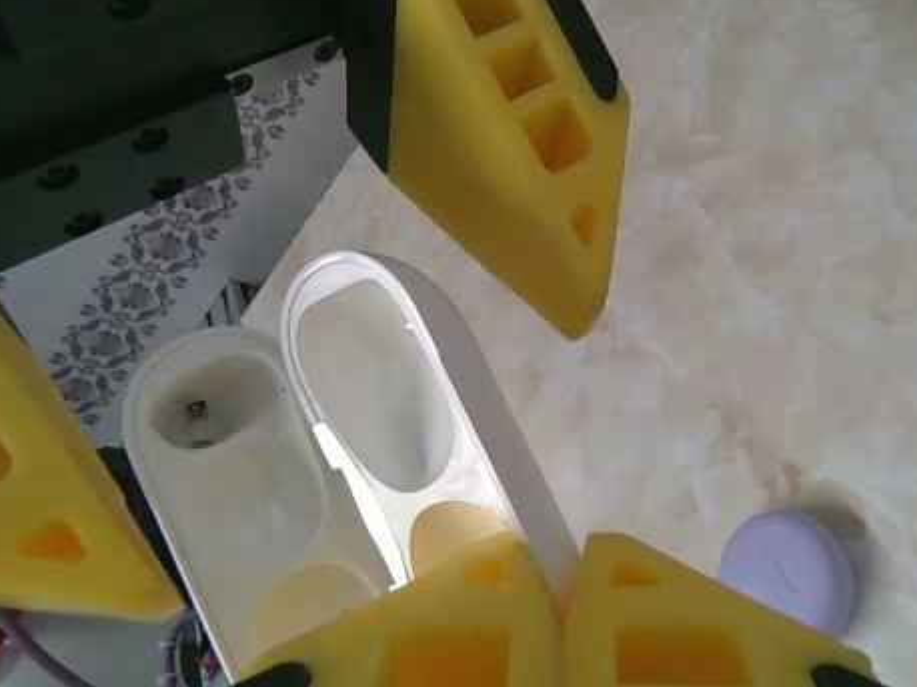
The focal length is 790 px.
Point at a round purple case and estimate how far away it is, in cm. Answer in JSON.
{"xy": [785, 561], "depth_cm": 27.4}
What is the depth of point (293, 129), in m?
0.73
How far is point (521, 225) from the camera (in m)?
0.12
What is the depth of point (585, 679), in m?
0.06
